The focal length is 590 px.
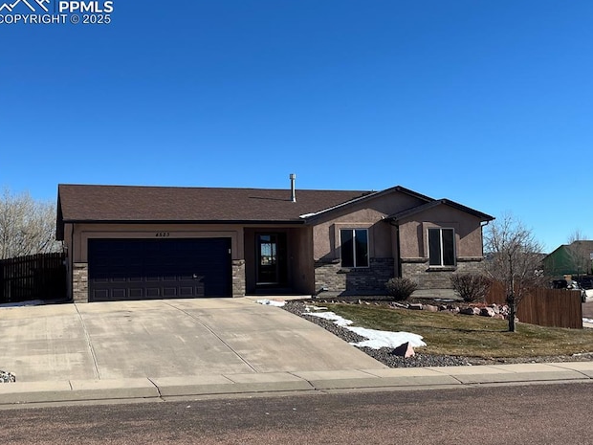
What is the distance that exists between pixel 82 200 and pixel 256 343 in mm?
11345

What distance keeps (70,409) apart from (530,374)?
8001 millimetres

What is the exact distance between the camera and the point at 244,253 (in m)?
22.4

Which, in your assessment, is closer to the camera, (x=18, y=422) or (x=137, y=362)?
(x=18, y=422)

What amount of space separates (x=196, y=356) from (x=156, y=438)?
5.54m

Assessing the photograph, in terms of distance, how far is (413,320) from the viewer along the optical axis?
1650cm

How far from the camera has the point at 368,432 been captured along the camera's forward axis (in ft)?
22.2

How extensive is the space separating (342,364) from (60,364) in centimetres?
536

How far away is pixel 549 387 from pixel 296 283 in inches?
547

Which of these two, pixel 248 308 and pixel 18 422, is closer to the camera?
pixel 18 422

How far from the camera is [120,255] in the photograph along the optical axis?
1991cm

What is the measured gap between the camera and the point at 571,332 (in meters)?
17.4

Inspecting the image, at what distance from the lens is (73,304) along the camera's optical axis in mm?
18343

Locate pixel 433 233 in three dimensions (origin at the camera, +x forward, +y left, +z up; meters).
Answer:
(22.35, -5.20, -0.44)

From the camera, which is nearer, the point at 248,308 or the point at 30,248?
the point at 248,308

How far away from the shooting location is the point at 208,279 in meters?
20.9

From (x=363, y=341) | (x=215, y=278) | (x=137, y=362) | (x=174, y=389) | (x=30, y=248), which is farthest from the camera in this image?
(x=30, y=248)

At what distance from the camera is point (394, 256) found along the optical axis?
22.2 meters

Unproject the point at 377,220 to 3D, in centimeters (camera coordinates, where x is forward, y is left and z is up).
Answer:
(2244, -307, 7)

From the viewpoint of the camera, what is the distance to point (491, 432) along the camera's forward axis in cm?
675

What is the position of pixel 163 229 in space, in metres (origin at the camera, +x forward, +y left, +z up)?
(20.60, 4.65, -0.23)

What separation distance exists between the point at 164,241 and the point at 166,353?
906 centimetres

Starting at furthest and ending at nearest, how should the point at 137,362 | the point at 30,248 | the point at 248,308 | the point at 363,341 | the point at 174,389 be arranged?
the point at 30,248 > the point at 248,308 > the point at 363,341 > the point at 137,362 > the point at 174,389
